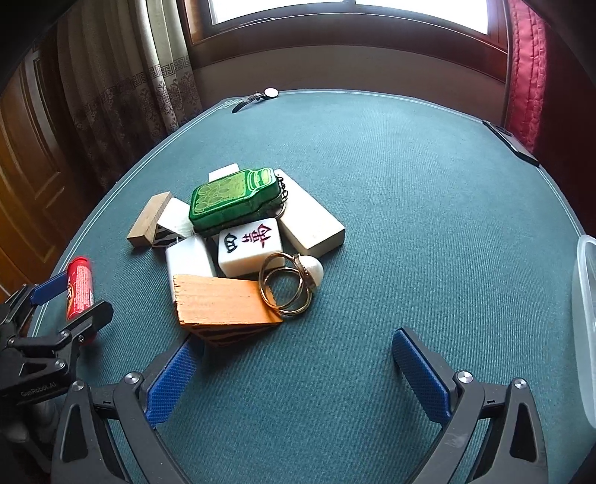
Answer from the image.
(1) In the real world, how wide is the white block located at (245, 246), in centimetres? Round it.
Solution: That'd be about 4 cm.
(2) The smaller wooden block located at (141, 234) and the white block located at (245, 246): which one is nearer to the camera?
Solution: The white block is closer.
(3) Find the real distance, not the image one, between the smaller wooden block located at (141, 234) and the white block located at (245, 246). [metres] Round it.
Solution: They're about 0.11 m apart.
